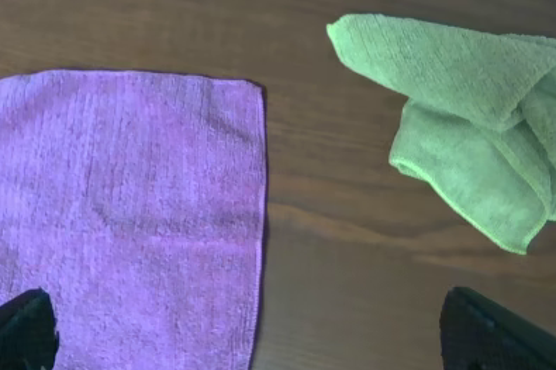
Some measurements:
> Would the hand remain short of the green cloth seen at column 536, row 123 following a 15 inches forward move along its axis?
No
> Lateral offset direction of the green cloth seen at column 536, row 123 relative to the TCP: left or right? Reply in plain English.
Aligning the TCP with the green cloth seen at column 536, row 123 requires a shift to the right.
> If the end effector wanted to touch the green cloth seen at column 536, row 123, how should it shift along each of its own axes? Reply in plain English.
The hand-frame displacement from the fingertips to the green cloth seen at column 536, row 123 is 8.6 inches to the right, 1.8 inches down and 9.6 inches forward.
